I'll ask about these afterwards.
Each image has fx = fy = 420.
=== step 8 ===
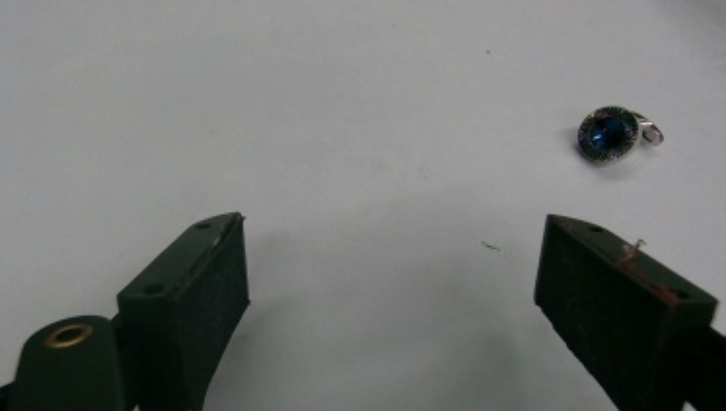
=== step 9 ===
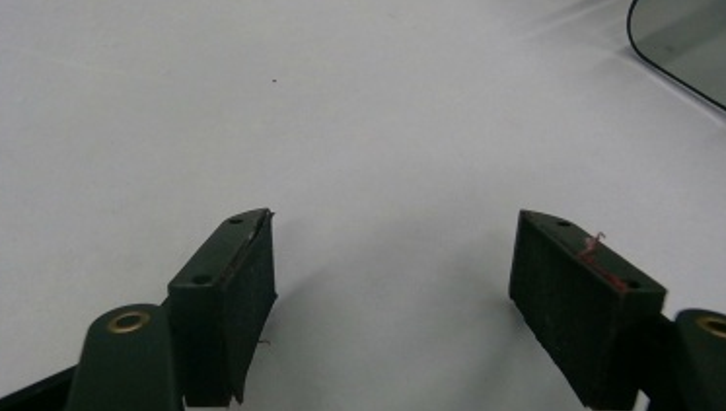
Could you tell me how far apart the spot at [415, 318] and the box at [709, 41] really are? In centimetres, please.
16 centimetres
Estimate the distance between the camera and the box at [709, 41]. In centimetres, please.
16 centimetres
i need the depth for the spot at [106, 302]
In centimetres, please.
11 centimetres
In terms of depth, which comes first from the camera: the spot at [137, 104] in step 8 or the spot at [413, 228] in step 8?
The spot at [413, 228] in step 8
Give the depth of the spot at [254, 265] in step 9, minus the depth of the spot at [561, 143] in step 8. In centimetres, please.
-7 centimetres
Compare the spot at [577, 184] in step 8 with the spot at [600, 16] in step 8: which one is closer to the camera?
The spot at [577, 184] in step 8
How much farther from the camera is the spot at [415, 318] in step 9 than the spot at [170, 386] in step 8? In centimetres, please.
4 centimetres
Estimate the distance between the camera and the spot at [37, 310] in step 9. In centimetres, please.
11 centimetres
